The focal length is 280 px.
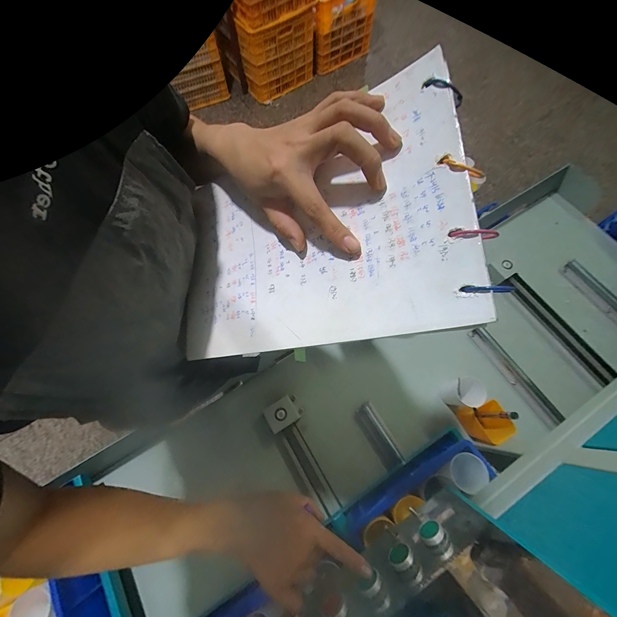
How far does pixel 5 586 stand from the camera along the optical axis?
44.8 centimetres

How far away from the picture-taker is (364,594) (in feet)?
1.001

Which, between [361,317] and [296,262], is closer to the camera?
[361,317]

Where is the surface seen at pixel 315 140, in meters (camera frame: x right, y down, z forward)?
(0.005, -0.123, 0.206)

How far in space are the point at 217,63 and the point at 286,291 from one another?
1958 millimetres

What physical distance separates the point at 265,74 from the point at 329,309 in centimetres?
190.1

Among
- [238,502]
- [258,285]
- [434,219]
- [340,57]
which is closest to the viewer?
[434,219]

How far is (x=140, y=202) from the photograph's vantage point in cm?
22.0

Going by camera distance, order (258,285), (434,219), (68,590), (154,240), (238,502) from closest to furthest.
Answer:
(434,219) → (154,240) → (258,285) → (238,502) → (68,590)

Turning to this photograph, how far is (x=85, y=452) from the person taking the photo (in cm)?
49.4

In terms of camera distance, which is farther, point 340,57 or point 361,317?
point 340,57

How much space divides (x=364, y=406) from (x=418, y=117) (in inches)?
23.90

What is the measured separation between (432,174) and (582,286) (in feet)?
3.010

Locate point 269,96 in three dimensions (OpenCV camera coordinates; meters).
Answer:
(-0.231, -1.254, 1.666)

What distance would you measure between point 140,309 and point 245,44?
1919 millimetres

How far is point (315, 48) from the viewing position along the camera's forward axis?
1581mm

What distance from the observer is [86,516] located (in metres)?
0.284

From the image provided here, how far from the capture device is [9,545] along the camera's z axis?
254 mm

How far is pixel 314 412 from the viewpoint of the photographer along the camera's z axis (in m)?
0.715

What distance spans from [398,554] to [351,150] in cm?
41.2

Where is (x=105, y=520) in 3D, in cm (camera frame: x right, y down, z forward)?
(-20.6, 21.5, 28.5)

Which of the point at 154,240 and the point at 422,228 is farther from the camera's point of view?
the point at 154,240

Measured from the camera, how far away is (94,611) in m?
0.494
